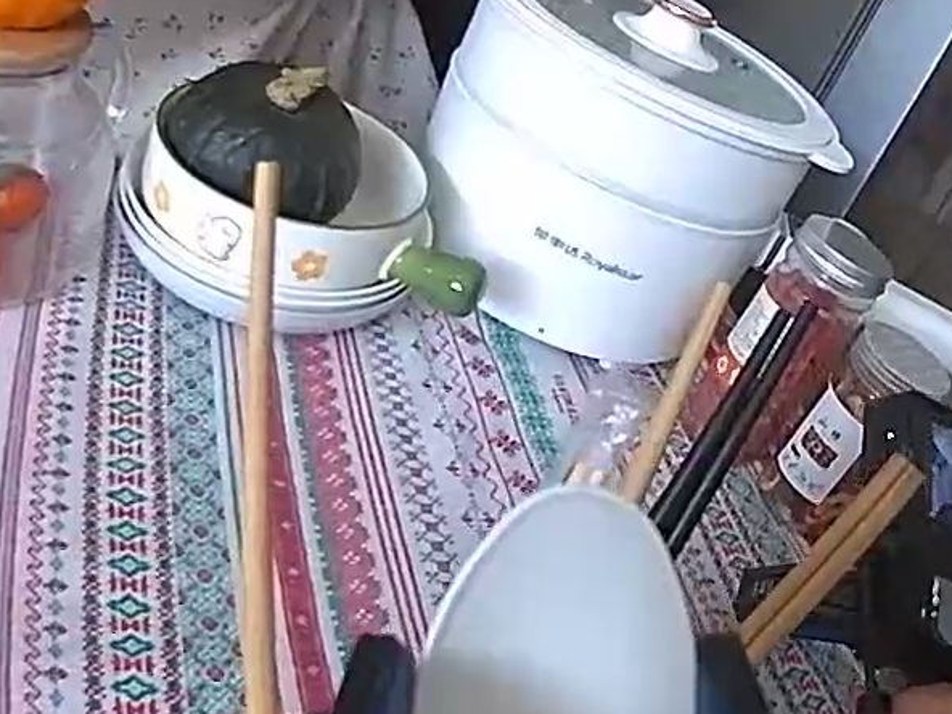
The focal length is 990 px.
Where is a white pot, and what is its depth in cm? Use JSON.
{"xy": [636, 90], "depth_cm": 47.5}
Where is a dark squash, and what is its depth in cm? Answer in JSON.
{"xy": [251, 113], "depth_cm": 44.4}
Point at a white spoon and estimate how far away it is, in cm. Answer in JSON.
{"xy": [555, 679], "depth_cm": 12.7}
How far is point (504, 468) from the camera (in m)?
0.495
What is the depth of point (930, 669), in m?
0.319
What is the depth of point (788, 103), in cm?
57.2
